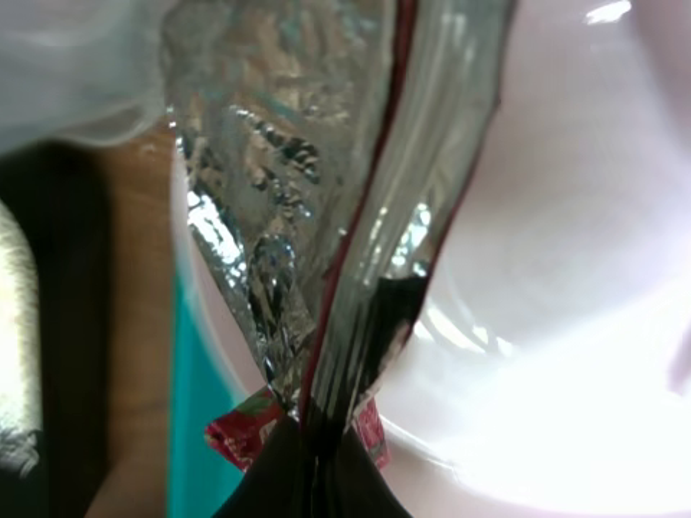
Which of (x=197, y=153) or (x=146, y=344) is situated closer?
(x=197, y=153)

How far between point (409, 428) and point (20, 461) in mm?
188

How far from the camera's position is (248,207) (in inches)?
3.73

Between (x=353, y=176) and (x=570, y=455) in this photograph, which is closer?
(x=353, y=176)

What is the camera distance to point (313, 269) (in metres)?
0.090

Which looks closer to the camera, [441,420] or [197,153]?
[197,153]

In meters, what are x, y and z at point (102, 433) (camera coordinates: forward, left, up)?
(0.190, 0.102, -0.074)

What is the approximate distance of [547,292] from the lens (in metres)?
0.119

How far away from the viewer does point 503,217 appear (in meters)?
0.113

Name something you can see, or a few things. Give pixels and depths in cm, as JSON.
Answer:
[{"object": "wrapper", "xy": [321, 216], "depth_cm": 9.2}]

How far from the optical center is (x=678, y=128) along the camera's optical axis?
0.321 ft

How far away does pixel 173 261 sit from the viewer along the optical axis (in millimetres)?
146

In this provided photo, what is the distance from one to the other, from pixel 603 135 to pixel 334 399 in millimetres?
78

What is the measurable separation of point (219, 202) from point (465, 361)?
8.0 cm

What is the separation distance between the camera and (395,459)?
149mm

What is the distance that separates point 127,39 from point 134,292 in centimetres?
8.0

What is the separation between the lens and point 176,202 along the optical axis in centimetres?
13.8

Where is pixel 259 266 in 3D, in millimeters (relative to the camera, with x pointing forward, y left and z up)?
(92, 17, -2)
